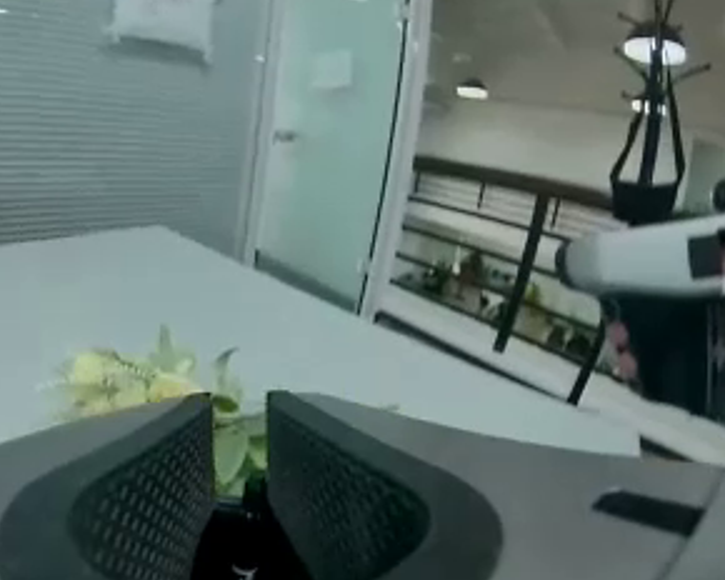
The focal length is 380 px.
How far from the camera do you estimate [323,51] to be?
6.294 ft

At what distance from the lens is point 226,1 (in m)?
0.918

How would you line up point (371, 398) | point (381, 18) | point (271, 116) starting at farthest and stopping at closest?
point (381, 18)
point (271, 116)
point (371, 398)

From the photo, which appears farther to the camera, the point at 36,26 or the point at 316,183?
the point at 316,183

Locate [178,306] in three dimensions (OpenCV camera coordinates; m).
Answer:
(-0.271, 0.033, 0.526)

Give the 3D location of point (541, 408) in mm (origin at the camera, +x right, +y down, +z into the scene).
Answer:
(233, 155, 503)

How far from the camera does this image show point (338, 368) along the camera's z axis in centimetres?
49.4

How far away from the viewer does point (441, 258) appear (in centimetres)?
254.2

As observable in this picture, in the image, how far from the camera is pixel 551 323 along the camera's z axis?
2115mm

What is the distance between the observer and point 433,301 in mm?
2547

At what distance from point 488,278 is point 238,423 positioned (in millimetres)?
2285

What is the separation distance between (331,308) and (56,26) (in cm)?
96.3

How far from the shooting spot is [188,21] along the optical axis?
847mm

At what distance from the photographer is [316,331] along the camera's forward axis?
0.565 metres

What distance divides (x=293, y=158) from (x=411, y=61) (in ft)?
3.031

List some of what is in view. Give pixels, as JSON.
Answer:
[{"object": "black marker", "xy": [241, 571]}]

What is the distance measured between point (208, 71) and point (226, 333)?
93.4cm

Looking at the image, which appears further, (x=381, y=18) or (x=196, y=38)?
(x=381, y=18)
